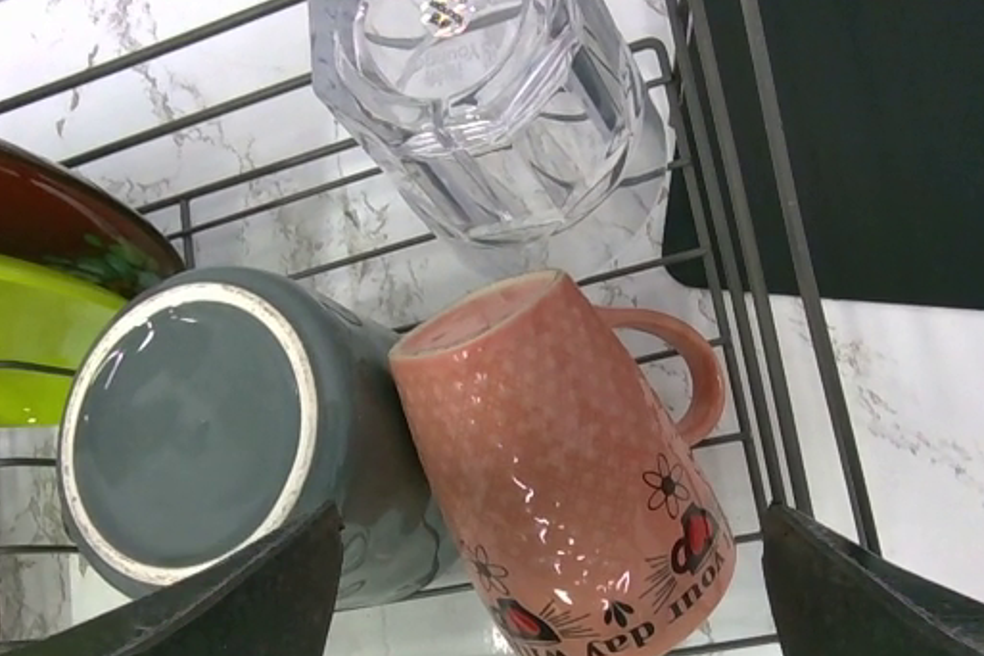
1. Robot self-check: advance 2 cm in gripper direction; still short of the dark grey mug?
yes
2. Along the approach direction, how far is the dish rack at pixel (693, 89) past the fingertips in centimetres? Just the number.
17.7
3. By how much should the gripper move forward to bring its tips level with the lime-green plate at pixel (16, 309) in centimetres? Just the number.
7.8
